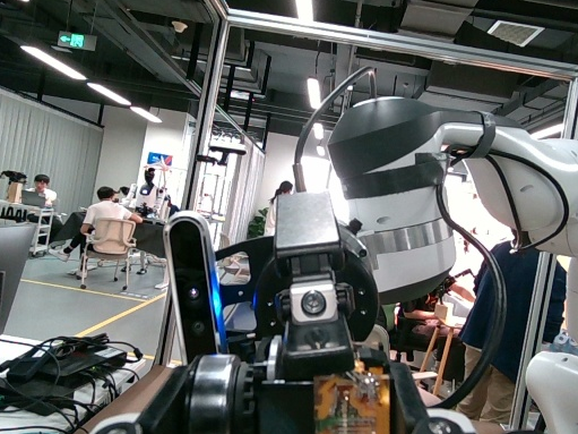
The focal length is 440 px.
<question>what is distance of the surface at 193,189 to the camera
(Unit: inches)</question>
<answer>56.8 inches</answer>
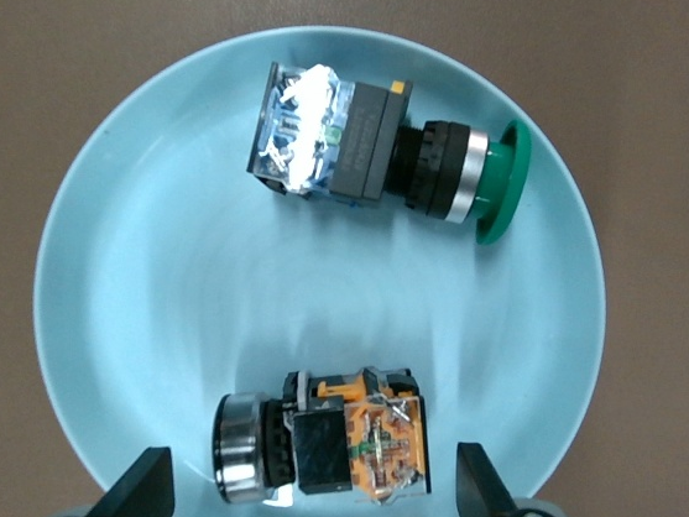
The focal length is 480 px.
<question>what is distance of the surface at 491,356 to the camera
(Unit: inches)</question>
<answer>6.7 inches</answer>
